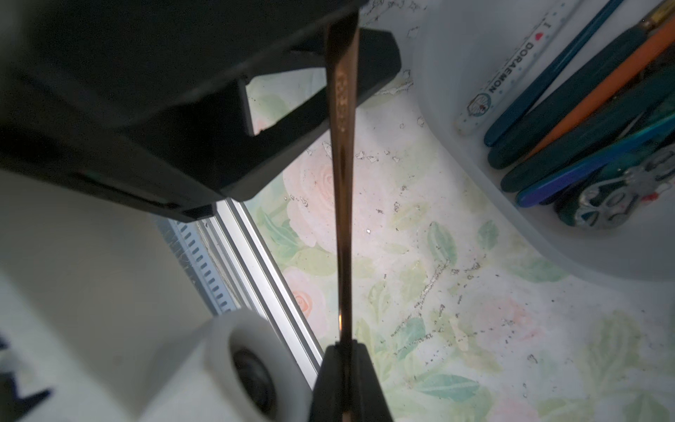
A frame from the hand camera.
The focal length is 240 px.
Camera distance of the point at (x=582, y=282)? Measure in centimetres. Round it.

16

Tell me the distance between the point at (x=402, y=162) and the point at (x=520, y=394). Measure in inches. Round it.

8

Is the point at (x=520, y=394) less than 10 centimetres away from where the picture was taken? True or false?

false

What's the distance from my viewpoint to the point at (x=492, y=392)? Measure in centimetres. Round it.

20

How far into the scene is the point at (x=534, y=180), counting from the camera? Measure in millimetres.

149

